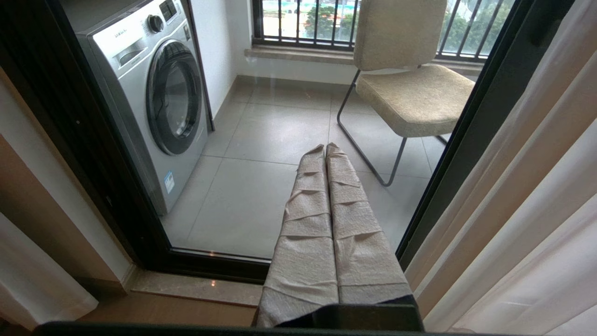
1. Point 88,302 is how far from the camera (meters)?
1.043 meters.
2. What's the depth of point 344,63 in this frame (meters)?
2.005 meters.
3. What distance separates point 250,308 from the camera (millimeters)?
1070 millimeters.
